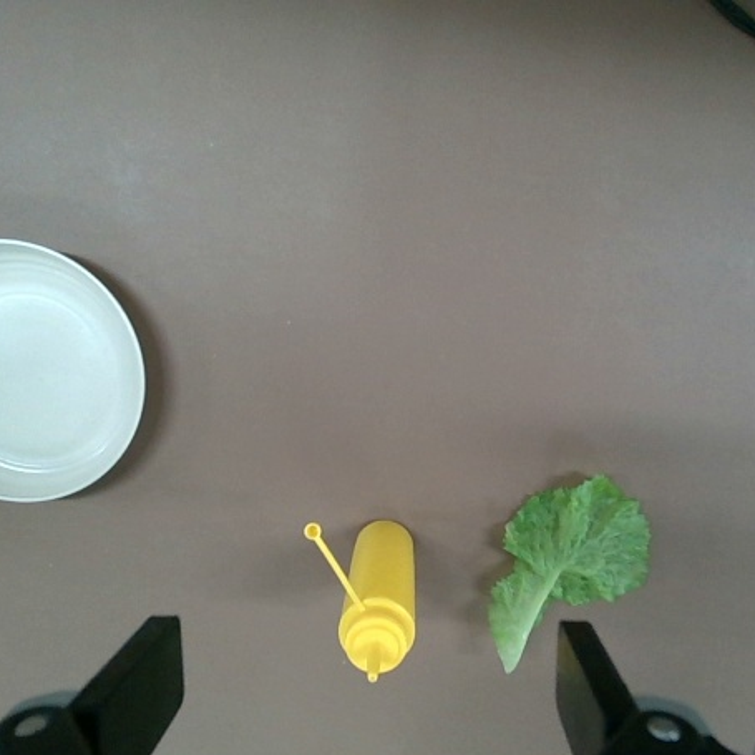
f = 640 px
Would the test x > width / 2 evaluate to true for the leaf?
yes

Which has fewer pixel columns between it and the image's left edge: the yellow squeeze bottle at (377, 621) or the leaf?
the yellow squeeze bottle

